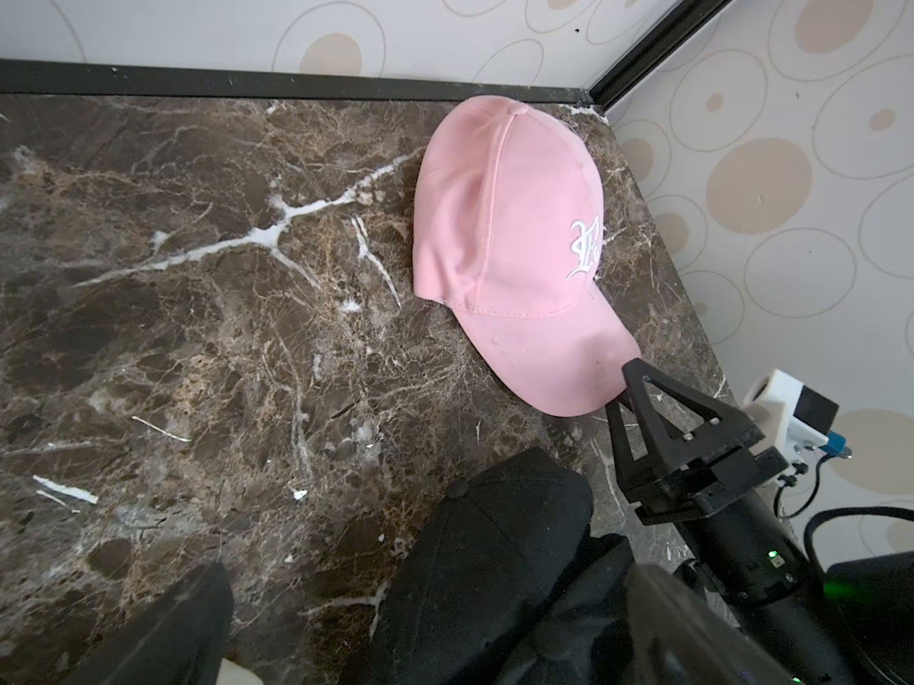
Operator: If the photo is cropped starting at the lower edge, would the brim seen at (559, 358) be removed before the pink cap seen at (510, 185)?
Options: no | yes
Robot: yes
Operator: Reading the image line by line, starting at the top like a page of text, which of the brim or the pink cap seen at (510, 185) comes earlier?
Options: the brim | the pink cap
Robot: the pink cap
